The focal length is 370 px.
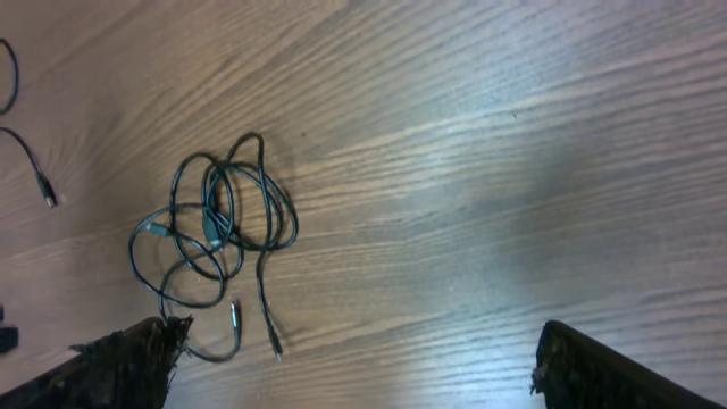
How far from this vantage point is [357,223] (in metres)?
0.340

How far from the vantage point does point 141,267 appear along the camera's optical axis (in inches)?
18.26

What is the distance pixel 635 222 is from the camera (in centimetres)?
25.8

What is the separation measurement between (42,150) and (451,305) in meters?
0.564

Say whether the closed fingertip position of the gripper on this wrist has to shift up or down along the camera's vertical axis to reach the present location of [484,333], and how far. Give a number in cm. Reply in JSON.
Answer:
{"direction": "down", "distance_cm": 7.7}

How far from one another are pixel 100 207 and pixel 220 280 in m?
0.206

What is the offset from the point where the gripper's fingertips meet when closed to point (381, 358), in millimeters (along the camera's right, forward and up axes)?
(20, 262, -116)

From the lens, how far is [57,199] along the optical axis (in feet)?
1.654

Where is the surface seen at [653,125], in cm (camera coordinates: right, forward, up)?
(19.7, 24.5, 5.2)

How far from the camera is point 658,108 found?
24.2 centimetres

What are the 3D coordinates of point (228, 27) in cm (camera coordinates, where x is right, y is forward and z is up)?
(-12.7, 35.3, 16.9)

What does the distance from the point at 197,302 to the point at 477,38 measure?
406mm

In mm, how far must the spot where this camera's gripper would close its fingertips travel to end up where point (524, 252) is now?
234

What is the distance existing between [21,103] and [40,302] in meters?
0.300

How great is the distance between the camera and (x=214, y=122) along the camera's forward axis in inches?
14.96

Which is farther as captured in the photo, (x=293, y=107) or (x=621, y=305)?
(x=293, y=107)

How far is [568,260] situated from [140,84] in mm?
461

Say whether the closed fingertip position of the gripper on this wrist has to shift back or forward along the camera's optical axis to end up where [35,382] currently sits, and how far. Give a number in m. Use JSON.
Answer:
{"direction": "back", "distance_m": 0.035}

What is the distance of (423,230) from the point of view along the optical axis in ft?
1.041

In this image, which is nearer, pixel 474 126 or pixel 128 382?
pixel 128 382

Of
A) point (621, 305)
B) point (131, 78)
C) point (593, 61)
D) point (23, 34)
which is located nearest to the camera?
point (593, 61)

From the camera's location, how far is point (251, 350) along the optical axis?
418 millimetres

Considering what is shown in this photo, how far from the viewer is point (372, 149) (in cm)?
32.2

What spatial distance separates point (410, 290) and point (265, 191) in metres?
0.166

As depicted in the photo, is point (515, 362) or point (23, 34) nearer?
point (515, 362)

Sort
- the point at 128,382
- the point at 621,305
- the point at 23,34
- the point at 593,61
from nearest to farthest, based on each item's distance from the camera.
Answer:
the point at 128,382 < the point at 593,61 < the point at 621,305 < the point at 23,34

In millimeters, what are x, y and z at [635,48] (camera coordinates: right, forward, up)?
(182, 241, 102)
